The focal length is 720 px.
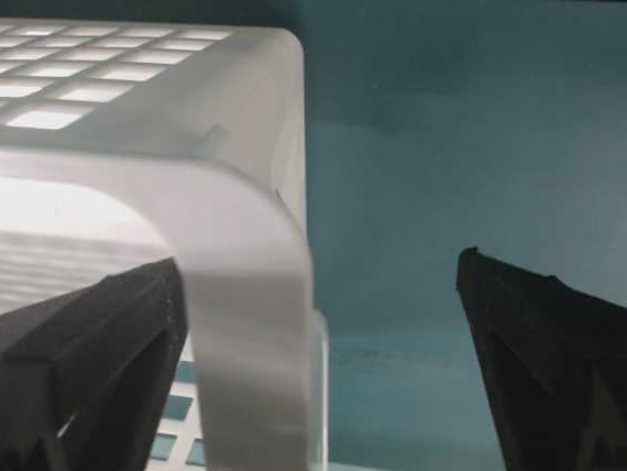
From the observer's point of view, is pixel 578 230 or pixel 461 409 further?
pixel 461 409

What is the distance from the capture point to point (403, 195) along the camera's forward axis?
213 millimetres

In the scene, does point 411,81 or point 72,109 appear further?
point 411,81

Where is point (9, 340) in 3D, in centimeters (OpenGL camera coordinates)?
(-4.1, -1.4, -9.5)

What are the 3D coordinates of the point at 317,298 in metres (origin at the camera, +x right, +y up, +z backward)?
(0.001, -0.021, -0.238)

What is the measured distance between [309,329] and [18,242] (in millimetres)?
186

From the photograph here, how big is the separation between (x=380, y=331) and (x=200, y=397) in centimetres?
14.3

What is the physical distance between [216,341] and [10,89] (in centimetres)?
6.4

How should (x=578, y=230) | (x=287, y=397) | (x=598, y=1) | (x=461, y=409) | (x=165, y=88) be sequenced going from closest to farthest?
(x=287, y=397) < (x=165, y=88) < (x=598, y=1) < (x=578, y=230) < (x=461, y=409)

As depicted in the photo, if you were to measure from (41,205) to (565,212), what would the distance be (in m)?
0.17

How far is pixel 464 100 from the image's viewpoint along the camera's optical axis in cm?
19.5

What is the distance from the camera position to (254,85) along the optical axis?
0.14 meters

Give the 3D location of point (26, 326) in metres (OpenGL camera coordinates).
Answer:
(-0.041, -0.013, -0.101)

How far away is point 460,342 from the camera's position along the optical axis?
0.774ft

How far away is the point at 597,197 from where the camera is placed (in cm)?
20.2

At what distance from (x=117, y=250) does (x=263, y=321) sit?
16.0cm

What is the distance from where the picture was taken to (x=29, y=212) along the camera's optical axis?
241mm

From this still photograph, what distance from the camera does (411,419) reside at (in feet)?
0.84

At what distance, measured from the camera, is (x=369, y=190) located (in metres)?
0.21

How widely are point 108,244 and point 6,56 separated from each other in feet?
0.32

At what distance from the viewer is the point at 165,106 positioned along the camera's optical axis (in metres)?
0.11

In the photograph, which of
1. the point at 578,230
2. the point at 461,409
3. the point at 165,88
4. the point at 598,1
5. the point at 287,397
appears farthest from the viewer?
the point at 461,409

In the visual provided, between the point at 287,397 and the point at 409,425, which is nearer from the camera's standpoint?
the point at 287,397
